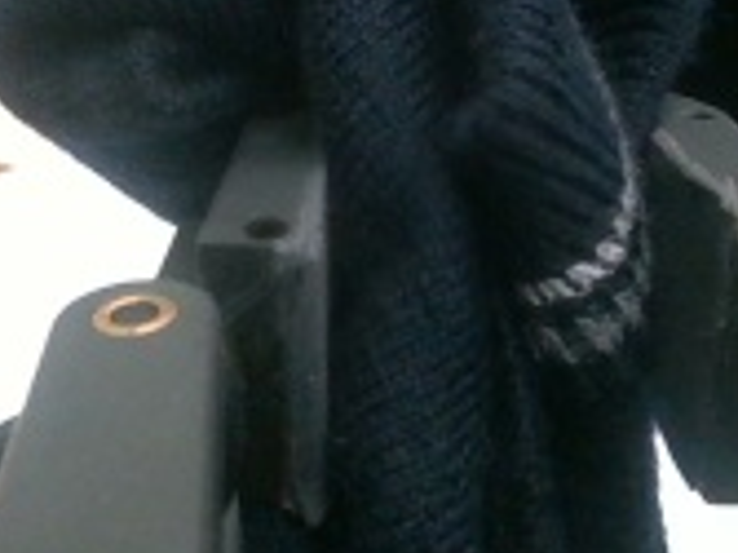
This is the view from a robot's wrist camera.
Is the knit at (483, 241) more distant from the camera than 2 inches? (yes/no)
yes

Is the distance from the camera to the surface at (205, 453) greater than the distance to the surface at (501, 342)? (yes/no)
no

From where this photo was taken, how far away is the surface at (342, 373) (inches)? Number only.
3.4

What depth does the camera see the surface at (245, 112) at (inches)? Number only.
3.7

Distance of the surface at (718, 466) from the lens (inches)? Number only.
3.4

